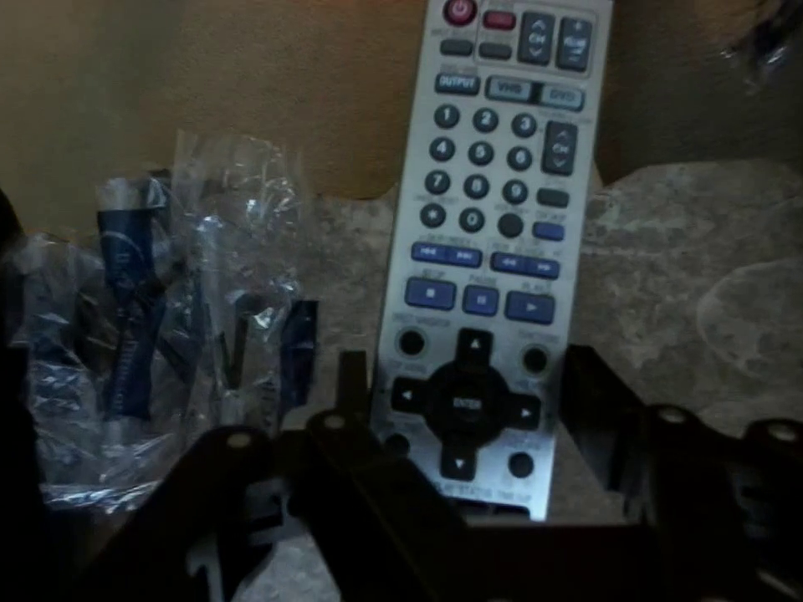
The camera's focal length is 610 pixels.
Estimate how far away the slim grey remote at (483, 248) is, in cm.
16.0
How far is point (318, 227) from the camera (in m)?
0.326
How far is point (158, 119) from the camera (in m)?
1.171
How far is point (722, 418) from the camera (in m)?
0.249
